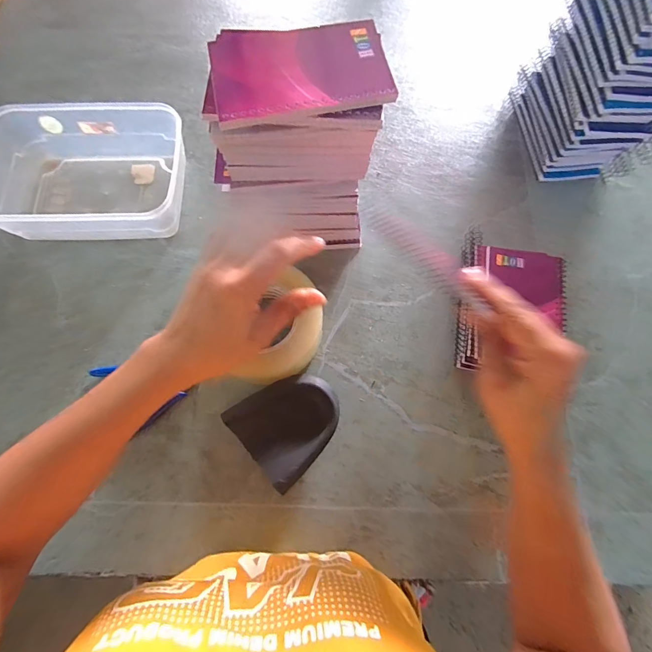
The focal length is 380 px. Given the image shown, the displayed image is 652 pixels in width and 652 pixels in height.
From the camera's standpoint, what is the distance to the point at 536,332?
0.236 meters

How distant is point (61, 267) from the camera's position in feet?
1.566

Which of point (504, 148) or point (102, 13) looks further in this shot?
point (102, 13)

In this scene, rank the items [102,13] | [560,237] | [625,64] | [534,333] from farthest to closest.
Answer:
[102,13] → [560,237] → [625,64] → [534,333]

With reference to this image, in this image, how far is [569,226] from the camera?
0.491 m

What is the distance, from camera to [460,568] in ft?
1.276

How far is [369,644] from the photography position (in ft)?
0.755

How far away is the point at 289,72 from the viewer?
10.78 inches

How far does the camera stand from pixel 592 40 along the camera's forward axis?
412mm

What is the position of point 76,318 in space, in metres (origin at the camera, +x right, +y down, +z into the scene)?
(-0.302, -0.010, 0.454)

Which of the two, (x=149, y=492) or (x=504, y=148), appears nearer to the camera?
(x=149, y=492)

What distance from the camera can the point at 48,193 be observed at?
1.644 ft

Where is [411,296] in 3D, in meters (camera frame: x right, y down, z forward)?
(0.104, -0.036, 0.457)

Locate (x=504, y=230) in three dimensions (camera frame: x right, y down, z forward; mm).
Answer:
(230, -124, 484)

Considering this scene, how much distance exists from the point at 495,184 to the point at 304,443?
0.420 meters

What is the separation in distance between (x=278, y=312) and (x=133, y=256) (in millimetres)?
315

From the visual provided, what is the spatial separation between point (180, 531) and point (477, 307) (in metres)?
0.373

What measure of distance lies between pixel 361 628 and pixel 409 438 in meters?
0.200

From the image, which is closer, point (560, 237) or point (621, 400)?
point (621, 400)

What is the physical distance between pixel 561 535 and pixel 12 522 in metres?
0.381

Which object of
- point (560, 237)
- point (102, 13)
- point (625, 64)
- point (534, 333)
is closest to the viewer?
point (534, 333)

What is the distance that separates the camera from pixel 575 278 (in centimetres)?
47.4

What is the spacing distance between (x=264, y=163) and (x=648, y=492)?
0.518m
